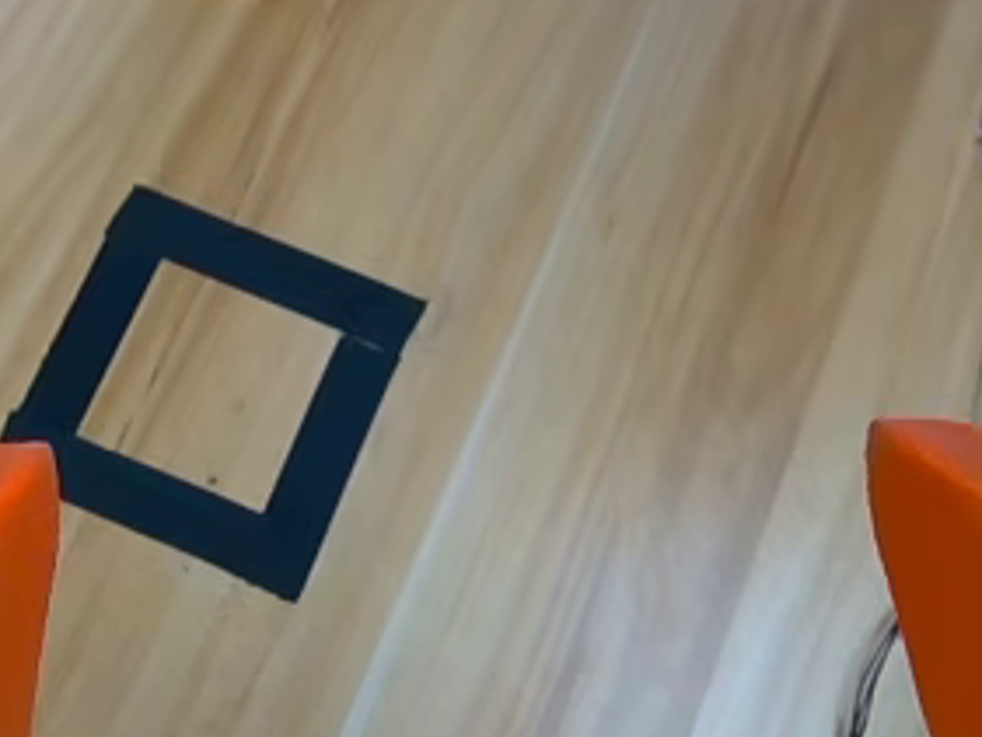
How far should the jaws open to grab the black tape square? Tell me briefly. The estimated width of the black tape square is 0.100 m.
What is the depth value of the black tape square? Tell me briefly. The z-distance from the camera to the black tape square is 0.408 m.
